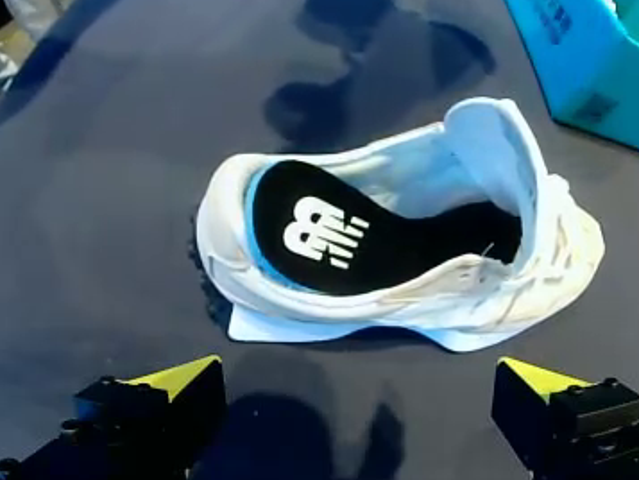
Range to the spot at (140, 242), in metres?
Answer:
0.259 metres
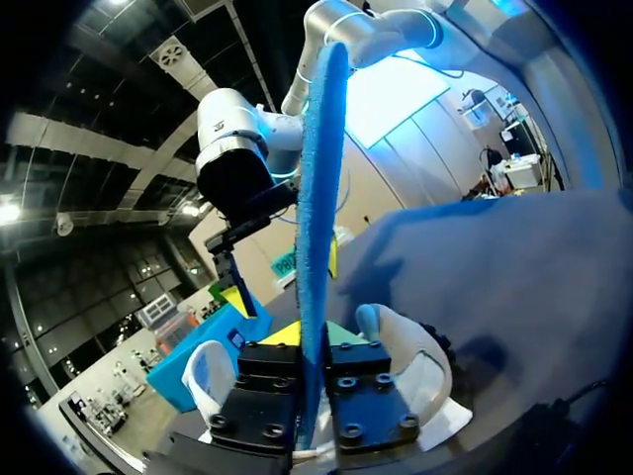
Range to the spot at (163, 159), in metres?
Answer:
4.801 metres
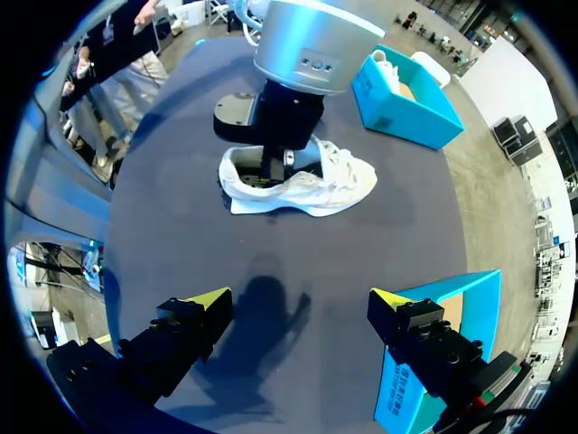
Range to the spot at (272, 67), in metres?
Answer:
0.111 metres
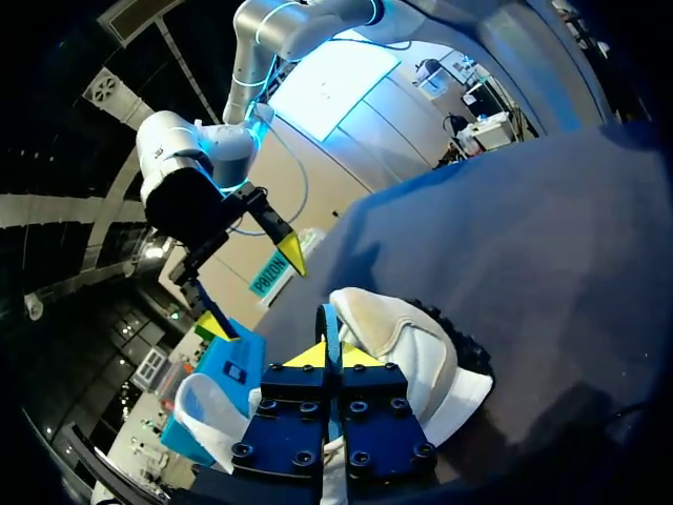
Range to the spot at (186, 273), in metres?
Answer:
0.190 metres
